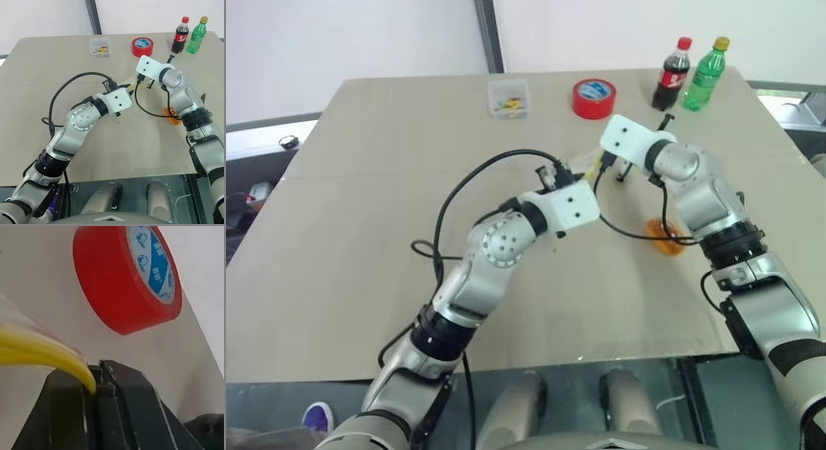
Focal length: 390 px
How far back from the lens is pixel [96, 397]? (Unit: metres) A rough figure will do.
0.07 metres

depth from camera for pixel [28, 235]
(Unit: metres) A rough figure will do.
0.29 metres

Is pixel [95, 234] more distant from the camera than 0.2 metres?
Yes

